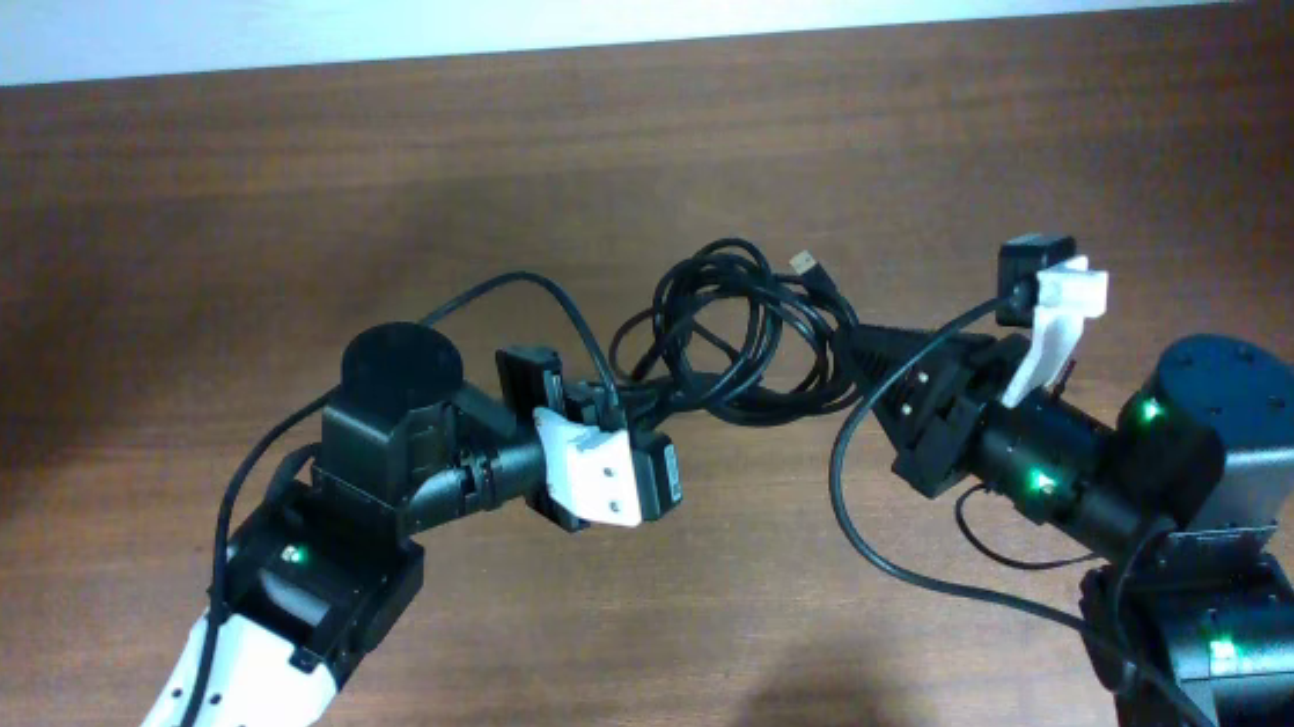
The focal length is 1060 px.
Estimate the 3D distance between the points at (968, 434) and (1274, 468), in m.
0.131
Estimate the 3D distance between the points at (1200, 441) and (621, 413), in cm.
27.9
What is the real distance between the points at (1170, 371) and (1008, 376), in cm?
9.9
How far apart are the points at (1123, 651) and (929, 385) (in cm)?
16.7
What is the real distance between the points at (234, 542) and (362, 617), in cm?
7.5
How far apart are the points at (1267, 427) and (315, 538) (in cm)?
41.9
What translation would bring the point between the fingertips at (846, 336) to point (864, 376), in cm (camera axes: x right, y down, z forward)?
0.7, 2.3, -1.2
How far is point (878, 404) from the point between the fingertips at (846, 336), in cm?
4.5
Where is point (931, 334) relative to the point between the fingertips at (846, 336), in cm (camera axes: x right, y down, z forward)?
4.0, 0.1, -2.9
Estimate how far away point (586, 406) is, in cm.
57.3
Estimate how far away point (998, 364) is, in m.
0.549
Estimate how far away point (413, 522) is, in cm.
54.8
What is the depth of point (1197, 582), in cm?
49.2
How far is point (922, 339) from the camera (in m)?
0.574
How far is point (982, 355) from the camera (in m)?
0.551
